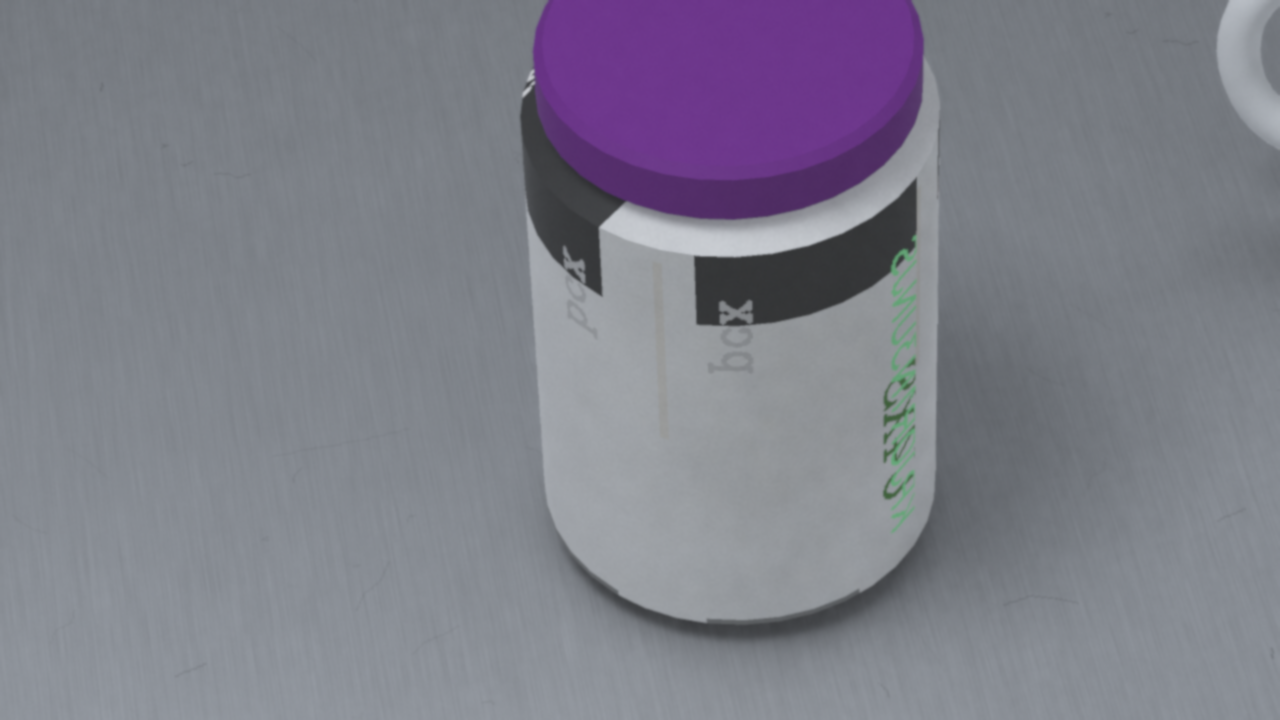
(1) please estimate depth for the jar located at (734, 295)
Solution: 103.6 centimetres, roughly.
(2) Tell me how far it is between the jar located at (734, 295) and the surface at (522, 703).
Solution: Straight line: 11.9 centimetres.
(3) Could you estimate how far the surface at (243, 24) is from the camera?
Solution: About 125.9 centimetres.
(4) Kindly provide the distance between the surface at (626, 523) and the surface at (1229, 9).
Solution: Around 19.0 centimetres.
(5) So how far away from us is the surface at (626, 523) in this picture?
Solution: 109.6 centimetres.
